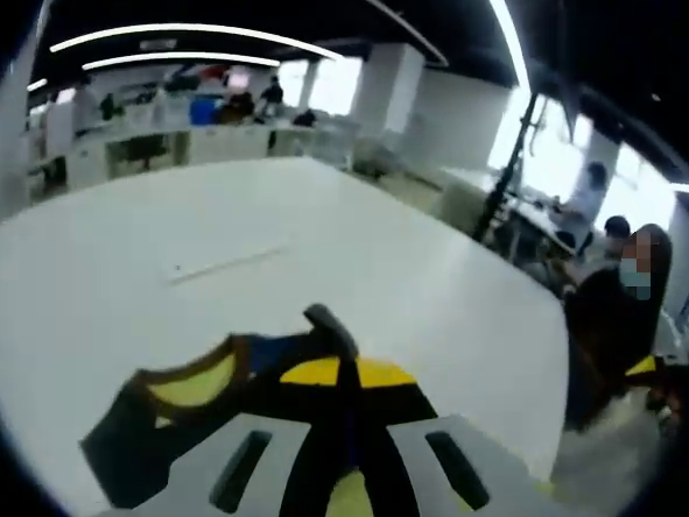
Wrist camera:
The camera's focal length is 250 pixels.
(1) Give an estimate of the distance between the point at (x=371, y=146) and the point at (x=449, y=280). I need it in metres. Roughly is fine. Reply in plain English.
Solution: Estimated: 3.1 m.
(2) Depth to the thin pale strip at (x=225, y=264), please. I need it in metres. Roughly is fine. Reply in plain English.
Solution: It's roughly 0.4 m from the lens.
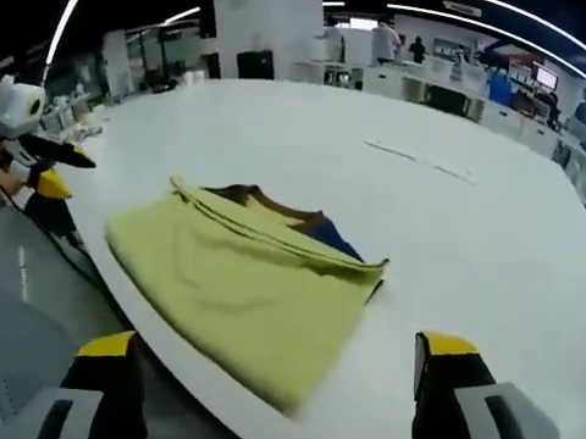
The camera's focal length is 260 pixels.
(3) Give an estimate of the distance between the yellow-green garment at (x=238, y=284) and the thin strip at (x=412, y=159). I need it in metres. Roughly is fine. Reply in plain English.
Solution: Estimated: 0.5 m.
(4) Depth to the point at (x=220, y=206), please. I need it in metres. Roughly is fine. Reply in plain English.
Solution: It's roughly 0.4 m from the lens.
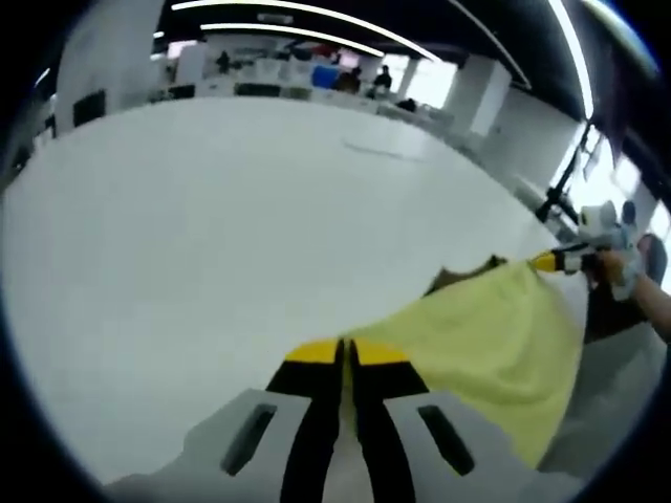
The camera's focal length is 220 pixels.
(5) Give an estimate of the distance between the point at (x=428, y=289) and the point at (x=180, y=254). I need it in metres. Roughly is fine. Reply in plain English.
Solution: Estimated: 0.2 m.
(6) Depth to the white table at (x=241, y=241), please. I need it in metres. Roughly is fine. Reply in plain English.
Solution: It's roughly 0.2 m from the lens.
